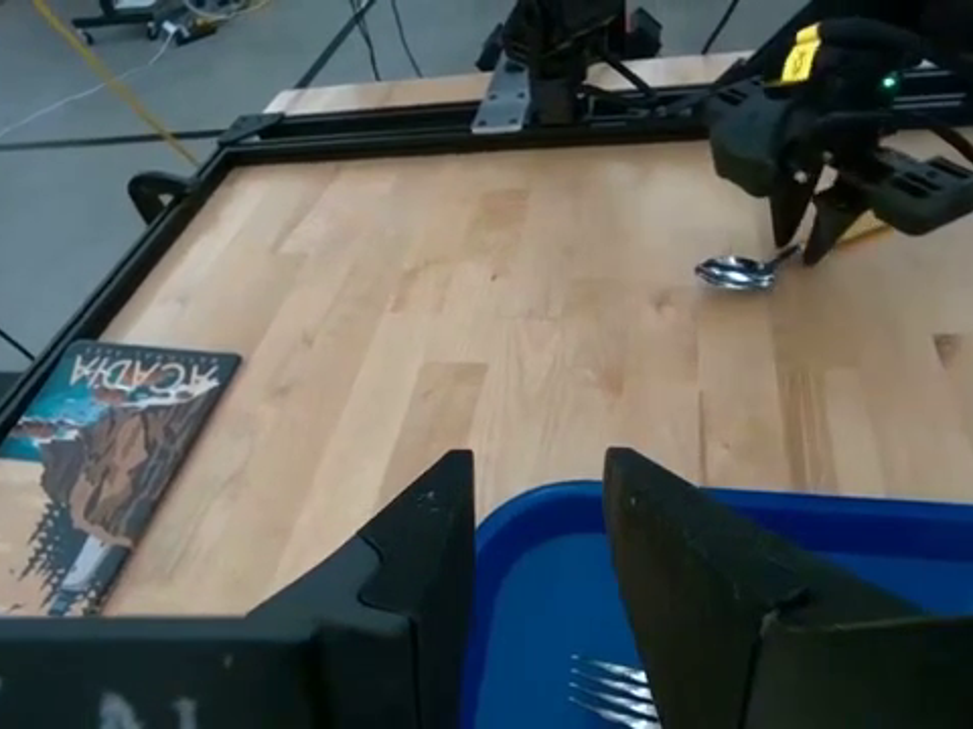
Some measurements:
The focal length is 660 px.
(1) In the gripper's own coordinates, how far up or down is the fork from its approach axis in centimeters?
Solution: 19.1 centimetres down.
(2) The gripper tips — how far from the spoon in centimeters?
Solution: 40.2 centimetres.
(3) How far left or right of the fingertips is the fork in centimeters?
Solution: 5.1 centimetres to the right.
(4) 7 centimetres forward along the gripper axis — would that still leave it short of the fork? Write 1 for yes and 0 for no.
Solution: 1
